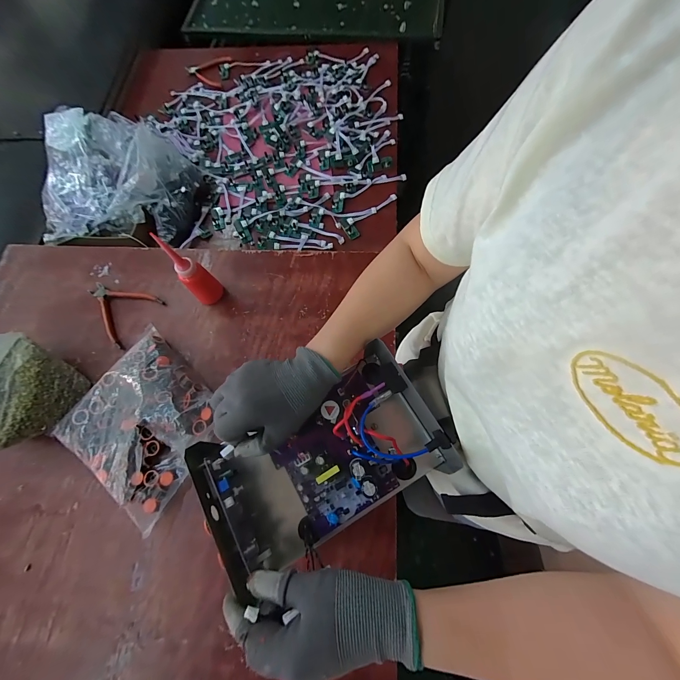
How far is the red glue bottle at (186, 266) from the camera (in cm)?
49.6
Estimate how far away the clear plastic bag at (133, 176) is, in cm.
69.0
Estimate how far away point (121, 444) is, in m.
0.43
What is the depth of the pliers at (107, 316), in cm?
56.3
